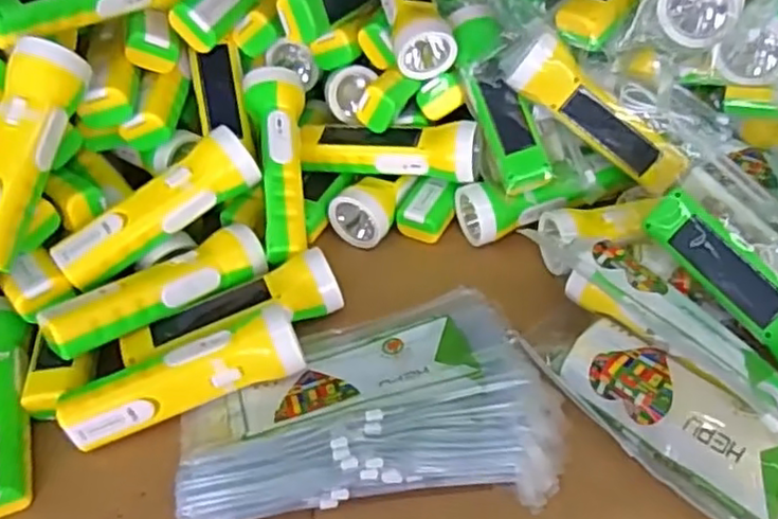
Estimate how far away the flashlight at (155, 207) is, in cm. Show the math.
Edge pixels: (65, 278), (247, 148)
Actual span ≈ 17.7 cm
Span in the image = √((247 - 65)² + (278 - 148)²) = 224 px
Focal length ≈ 700 px
Distance from the camera = focal length × actual span / span in the image = 700 × 17.7 / 224 = 55.3 cm
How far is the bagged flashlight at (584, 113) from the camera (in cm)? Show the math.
Edge pixels: (514, 44), (672, 186)
Actual span ≈ 17.8 cm
Span in the image = √((672 - 514)² + (186 - 44)²) = 212 px
Distance from the camera = focal length × actual span / span in the image = 700 × 17.8 / 212 = 58.8 cm
